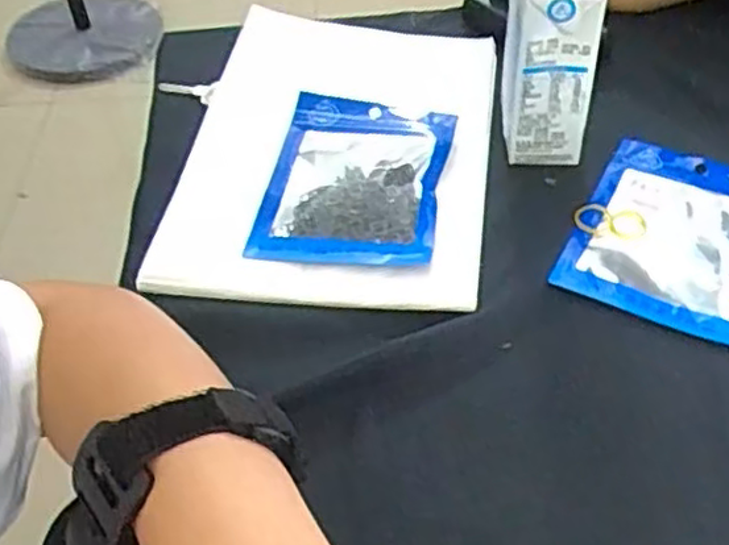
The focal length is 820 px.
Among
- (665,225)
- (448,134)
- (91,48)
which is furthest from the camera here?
(91,48)

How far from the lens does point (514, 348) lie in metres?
0.383

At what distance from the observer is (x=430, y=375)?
37.2 centimetres

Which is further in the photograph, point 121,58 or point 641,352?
point 121,58

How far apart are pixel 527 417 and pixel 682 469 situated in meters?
0.067

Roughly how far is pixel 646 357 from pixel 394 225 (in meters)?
0.142

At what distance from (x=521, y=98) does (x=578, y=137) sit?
42mm

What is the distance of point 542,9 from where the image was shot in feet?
1.329

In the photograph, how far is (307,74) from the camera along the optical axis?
1.846 ft

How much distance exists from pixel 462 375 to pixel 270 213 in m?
0.147

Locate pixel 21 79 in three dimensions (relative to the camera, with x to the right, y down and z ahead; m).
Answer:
(-0.825, -0.466, 2.041)

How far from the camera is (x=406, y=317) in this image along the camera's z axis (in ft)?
1.295

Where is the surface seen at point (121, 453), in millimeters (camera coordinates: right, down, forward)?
(-74, 55, 257)

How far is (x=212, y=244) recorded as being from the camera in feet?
1.961

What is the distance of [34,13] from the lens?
2030 millimetres

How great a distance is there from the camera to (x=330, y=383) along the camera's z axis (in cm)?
36.8

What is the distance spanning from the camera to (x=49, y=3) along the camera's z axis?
2072mm

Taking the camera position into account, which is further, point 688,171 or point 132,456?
point 688,171

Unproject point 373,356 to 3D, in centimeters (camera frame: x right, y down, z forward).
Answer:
(0.4, 3.8, 37.8)

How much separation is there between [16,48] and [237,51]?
5.696 feet

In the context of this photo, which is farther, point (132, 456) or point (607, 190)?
point (607, 190)

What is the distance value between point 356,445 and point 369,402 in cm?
2.1

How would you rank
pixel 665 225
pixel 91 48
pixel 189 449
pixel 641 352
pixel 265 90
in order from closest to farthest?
pixel 189 449 → pixel 641 352 → pixel 665 225 → pixel 265 90 → pixel 91 48
